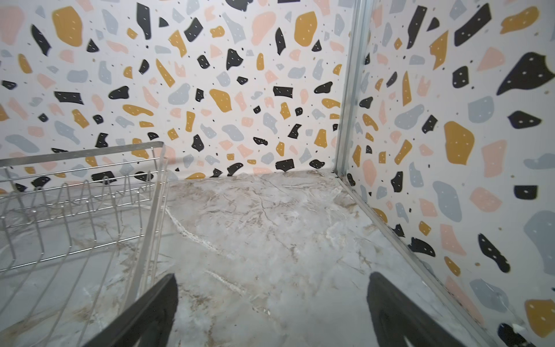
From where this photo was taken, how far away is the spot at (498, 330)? It's roughly 24.5 centimetres from the lens.
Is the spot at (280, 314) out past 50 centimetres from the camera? No.
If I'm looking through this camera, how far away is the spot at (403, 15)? It's about 36.8 centimetres away.
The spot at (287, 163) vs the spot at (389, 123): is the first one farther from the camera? Yes.
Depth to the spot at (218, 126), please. About 52.1 centimetres from the camera.
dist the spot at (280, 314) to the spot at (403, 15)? It's about 51.6 centimetres.
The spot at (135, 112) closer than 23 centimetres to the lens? No.
